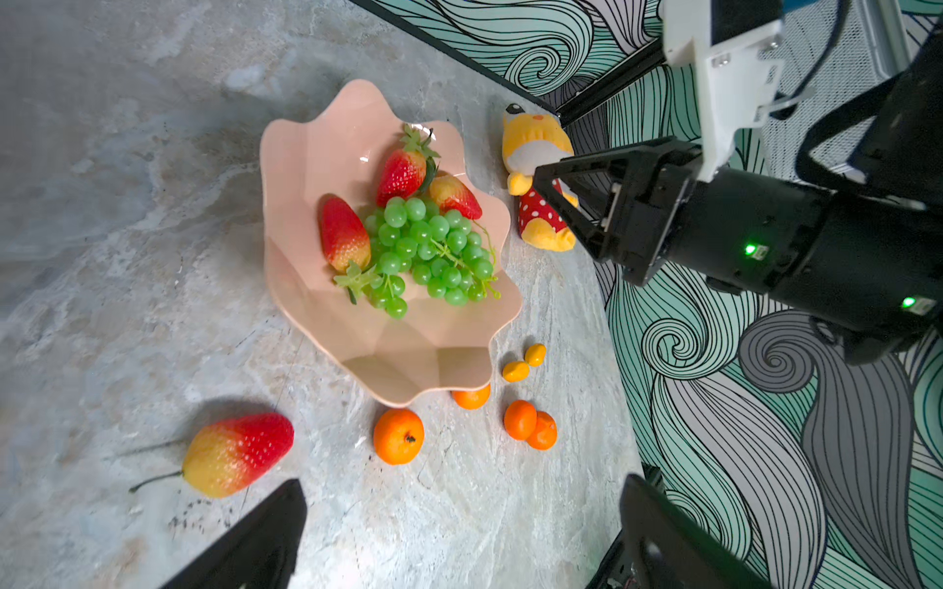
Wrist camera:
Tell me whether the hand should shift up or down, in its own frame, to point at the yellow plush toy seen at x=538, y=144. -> Up
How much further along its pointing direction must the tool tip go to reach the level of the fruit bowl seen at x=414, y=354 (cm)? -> About 18.3 centimeters
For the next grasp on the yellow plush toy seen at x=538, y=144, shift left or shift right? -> Right
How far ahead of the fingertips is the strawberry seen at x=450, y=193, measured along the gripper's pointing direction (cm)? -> About 26.4 centimeters
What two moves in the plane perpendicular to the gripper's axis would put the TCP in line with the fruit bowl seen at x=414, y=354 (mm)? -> Left by 42 millimeters, down by 83 millimeters
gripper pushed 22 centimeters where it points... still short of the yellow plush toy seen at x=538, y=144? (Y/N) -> Y
